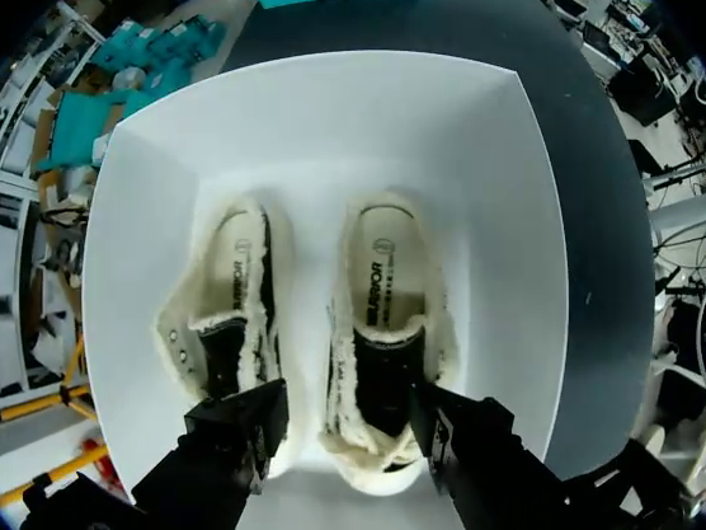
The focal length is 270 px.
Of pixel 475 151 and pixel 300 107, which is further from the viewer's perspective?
pixel 475 151

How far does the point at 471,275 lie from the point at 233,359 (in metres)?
0.21

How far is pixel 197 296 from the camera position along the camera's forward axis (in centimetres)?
19.9

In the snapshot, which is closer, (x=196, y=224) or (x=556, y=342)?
(x=556, y=342)

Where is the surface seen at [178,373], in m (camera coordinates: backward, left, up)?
(-0.155, 0.128, -0.076)

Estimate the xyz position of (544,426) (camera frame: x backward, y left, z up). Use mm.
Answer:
(-96, -103, -82)

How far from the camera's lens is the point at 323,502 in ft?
0.69

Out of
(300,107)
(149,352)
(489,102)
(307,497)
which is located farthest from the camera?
(307,497)

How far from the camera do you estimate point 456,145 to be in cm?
21.2

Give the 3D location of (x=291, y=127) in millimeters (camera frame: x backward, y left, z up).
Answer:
(-197, 49, 114)

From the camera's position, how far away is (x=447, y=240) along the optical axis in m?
0.24

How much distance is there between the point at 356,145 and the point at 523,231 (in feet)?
0.53

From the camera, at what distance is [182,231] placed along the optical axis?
0.25 m

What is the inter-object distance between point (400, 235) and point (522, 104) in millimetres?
139

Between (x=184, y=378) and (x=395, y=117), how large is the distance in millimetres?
253

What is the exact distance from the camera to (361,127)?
0.20m

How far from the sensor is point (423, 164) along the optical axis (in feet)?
0.83

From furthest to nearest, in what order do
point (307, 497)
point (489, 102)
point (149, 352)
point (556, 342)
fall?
1. point (307, 497)
2. point (149, 352)
3. point (489, 102)
4. point (556, 342)

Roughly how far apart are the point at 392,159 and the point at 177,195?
23.1cm

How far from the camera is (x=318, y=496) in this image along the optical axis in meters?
0.21

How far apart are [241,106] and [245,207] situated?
9.6 centimetres

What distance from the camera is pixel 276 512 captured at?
0.645ft
